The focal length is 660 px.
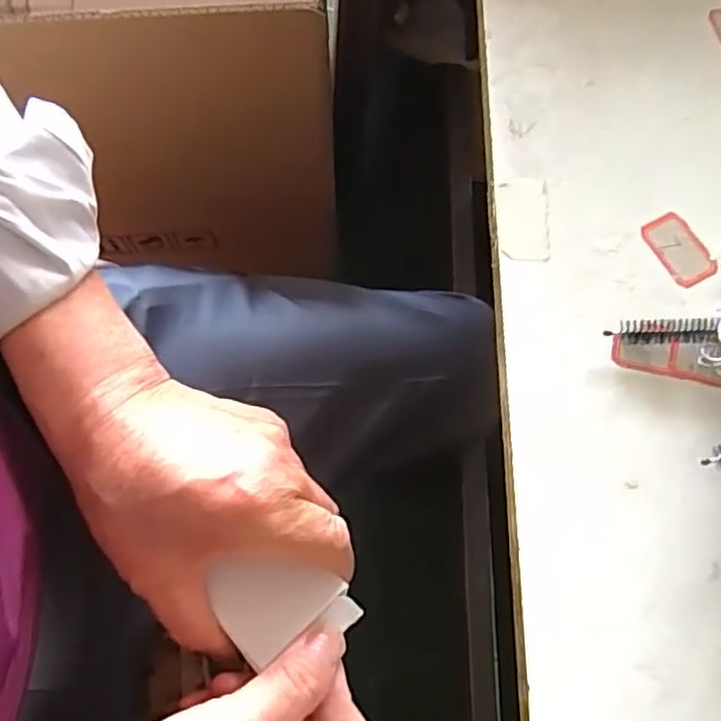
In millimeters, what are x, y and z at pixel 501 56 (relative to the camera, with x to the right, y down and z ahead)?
(74, -160, 341)

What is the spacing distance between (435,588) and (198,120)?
531 mm

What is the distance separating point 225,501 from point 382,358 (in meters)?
0.21

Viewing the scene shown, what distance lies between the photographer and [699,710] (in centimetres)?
25.4

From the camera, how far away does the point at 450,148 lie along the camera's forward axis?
102.1 centimetres

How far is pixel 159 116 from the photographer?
54.6cm

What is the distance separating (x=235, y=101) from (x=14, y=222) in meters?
0.30

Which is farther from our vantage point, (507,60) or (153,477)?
(507,60)

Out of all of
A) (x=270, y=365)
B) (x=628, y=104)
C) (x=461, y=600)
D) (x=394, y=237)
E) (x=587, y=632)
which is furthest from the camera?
(x=394, y=237)

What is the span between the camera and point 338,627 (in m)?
0.30

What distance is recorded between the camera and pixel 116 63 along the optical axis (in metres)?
0.50

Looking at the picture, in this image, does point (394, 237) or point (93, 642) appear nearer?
point (93, 642)

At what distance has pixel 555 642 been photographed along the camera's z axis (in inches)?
10.43

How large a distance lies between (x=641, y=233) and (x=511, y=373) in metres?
0.10

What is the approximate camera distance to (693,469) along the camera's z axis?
0.28 metres

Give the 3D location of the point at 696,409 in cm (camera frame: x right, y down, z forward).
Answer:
(14.8, 2.1, 28.8)

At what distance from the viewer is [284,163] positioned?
594 millimetres

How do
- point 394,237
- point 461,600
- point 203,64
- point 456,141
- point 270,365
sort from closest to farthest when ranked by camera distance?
1. point 270,365
2. point 203,64
3. point 461,600
4. point 456,141
5. point 394,237

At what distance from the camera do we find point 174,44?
0.48 metres

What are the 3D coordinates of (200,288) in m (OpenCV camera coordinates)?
(-0.106, -0.048, 0.440)

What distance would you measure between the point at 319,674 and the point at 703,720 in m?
0.15

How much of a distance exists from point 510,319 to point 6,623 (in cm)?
23.6

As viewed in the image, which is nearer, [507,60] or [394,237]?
[507,60]
